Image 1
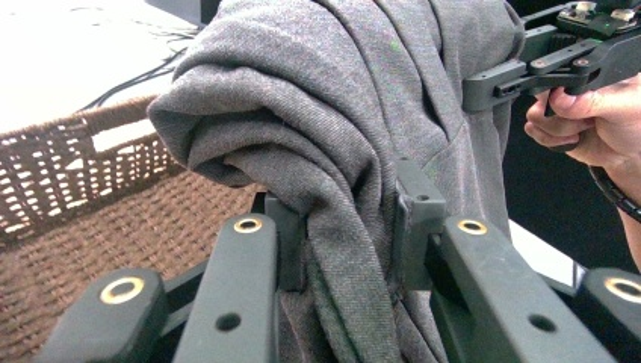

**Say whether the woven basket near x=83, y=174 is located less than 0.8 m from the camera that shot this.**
Yes

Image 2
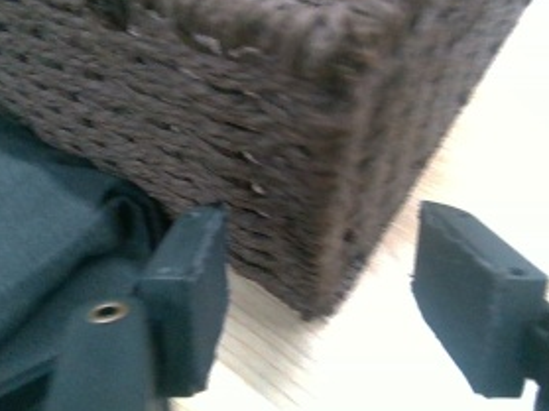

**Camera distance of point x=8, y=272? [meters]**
The distance from the camera to point x=8, y=272 comes out to 0.150 m.

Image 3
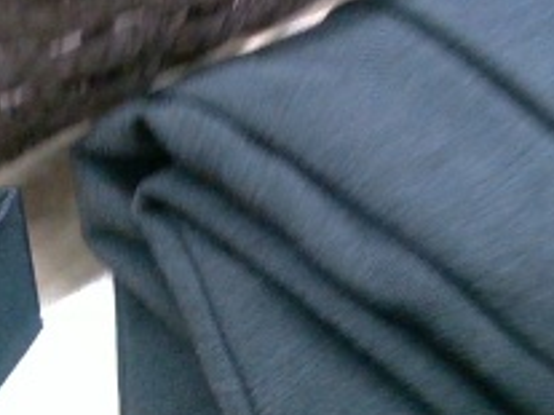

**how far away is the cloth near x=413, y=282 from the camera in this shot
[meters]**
Relative to the camera, the cloth near x=413, y=282 sits at a depth of 0.114 m.

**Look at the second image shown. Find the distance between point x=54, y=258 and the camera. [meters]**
Point x=54, y=258 sits 0.151 m from the camera.

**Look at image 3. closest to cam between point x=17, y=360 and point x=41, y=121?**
Looking at point x=17, y=360 and point x=41, y=121, what sits nearer the lens is point x=17, y=360.

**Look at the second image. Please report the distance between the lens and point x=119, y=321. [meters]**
Relative to the camera, point x=119, y=321 sits at a depth of 0.065 m.

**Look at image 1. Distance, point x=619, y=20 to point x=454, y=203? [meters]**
Measured point to point, point x=619, y=20 and point x=454, y=203 are 0.189 m apart.

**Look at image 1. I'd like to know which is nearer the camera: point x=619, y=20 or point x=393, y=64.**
Of the two, point x=619, y=20 and point x=393, y=64, the one nearest the camera is point x=393, y=64.

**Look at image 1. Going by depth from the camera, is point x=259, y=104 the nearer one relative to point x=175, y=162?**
Yes

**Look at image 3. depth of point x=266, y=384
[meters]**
Seen from the camera, point x=266, y=384 lies at a depth of 0.113 m.

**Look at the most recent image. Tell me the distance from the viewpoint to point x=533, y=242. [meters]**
The range from the camera to point x=533, y=242 is 0.109 m.

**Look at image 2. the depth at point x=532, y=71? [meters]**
Relative to the camera, point x=532, y=71 sits at a depth of 0.221 m.

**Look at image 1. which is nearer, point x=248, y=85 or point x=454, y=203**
Out of point x=248, y=85 and point x=454, y=203, closest to the camera is point x=248, y=85.

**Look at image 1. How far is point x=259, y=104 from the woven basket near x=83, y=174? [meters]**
As the crow flies, point x=259, y=104 to the woven basket near x=83, y=174 is 0.344 m.

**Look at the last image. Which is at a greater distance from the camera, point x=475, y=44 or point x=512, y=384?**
Given point x=475, y=44 and point x=512, y=384, the farther one from the lens is point x=475, y=44.

